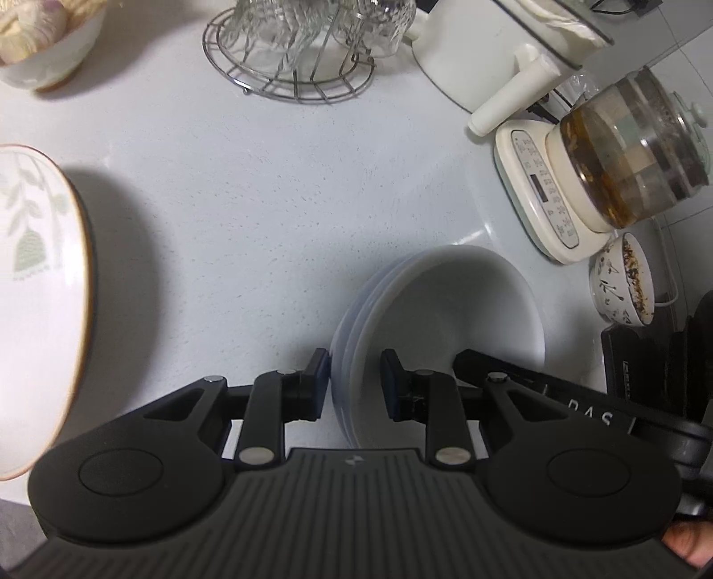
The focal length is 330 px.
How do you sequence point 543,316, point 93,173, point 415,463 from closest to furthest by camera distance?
point 415,463 → point 93,173 → point 543,316

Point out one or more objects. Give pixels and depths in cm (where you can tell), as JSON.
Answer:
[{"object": "leaf-patterned plate", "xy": [40, 302]}, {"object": "white pot", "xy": [481, 58], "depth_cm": 26.5}, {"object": "small patterned bowl", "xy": [621, 281], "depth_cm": 29.4}, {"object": "glass pot", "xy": [615, 169]}]

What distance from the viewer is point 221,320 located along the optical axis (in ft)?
0.612

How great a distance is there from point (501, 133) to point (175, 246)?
31.6 cm

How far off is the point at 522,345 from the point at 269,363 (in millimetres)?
148

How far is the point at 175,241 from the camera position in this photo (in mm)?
186

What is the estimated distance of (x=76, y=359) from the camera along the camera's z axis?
0.106m

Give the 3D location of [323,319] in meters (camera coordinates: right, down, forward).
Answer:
(-0.021, 0.025, 0.212)

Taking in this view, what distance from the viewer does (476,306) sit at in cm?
18.7

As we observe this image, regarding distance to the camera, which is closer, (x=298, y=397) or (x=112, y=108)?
(x=298, y=397)

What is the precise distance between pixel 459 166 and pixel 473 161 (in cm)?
2.6

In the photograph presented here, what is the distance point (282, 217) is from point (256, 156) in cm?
5.2

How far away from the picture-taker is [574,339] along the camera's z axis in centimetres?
31.8

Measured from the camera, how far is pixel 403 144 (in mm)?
281

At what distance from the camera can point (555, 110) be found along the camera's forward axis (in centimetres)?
45.6

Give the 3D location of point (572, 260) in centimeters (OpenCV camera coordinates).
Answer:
(22.5, -2.1, 29.4)

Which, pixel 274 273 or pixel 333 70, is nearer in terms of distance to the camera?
pixel 274 273

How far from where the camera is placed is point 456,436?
0.223 ft
